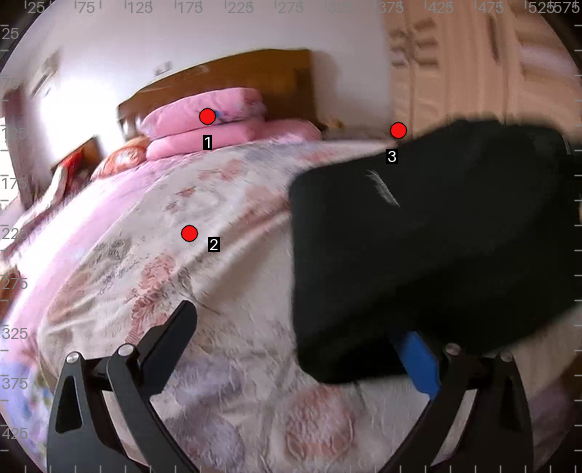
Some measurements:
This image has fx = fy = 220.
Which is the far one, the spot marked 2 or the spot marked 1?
The spot marked 1
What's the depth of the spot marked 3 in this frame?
Around 1400 mm
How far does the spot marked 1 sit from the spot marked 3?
Around 1314 mm
